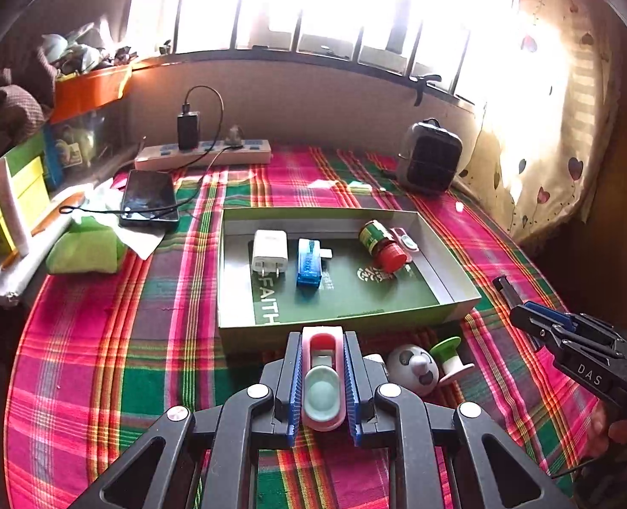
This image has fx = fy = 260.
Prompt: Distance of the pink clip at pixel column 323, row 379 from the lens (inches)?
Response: Looks like 3.8 in.

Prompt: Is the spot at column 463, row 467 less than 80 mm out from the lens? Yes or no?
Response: Yes

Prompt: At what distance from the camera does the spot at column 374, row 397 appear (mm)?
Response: It's 69 mm away.

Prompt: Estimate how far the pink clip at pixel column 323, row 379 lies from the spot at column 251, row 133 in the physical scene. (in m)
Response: About 0.581 m, straight-line.

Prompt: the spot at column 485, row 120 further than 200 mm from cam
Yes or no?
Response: Yes

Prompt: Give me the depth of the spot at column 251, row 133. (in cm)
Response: Estimated at 55.2 cm.

